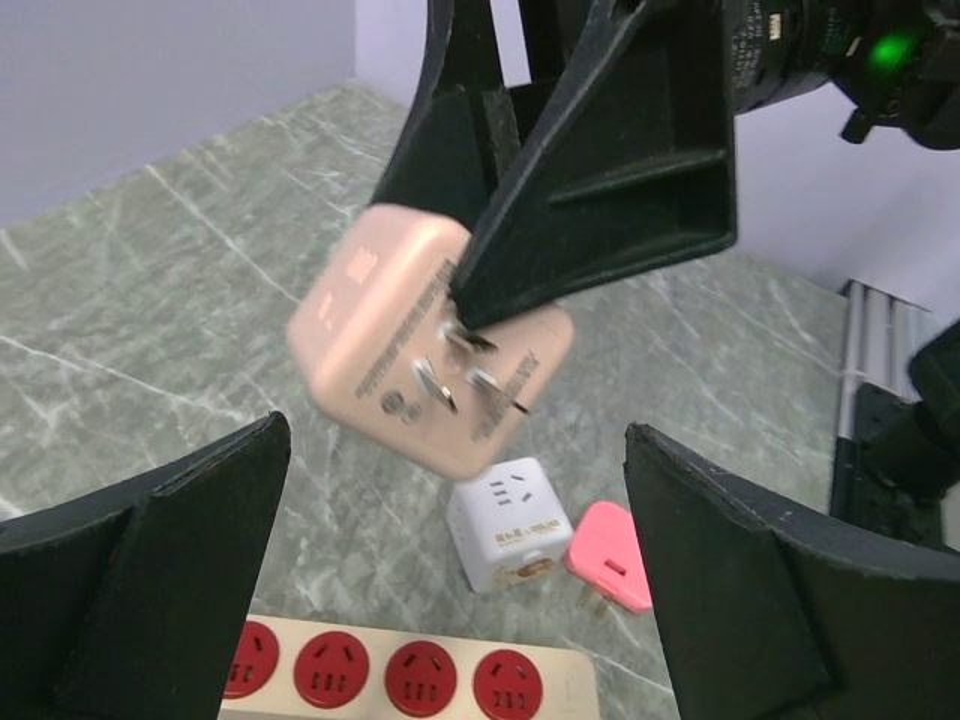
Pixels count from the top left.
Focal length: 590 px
**Rotating the image by a full turn, which half holds the power strip, right or left?**
left

**Measuring the gap starting at the power strip and ending at the gripper, which direction would the ruler point, from the camera's view, right or left?**
right

